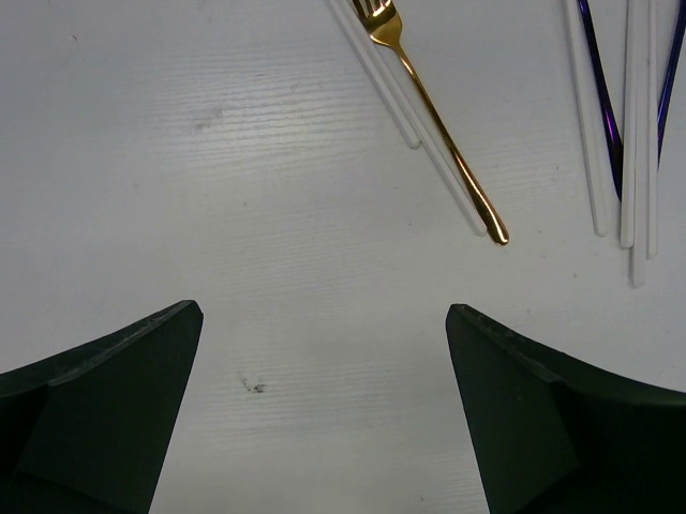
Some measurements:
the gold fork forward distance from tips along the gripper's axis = 21.4 centimeters
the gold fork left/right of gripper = right
